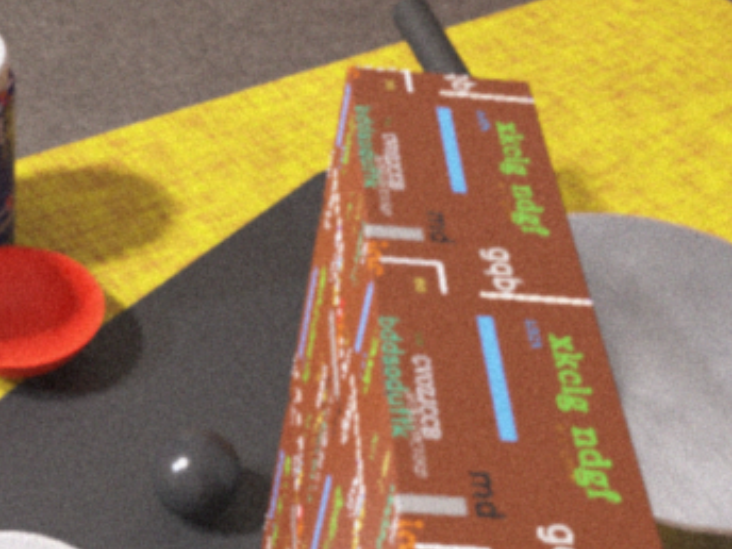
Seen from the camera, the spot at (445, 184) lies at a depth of thirty-seven centimetres.
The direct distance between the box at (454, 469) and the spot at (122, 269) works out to fifty-one centimetres.
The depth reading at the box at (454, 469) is thirty centimetres.
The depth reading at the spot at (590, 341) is thirty-four centimetres.
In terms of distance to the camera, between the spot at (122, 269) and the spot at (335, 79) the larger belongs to the spot at (335, 79).
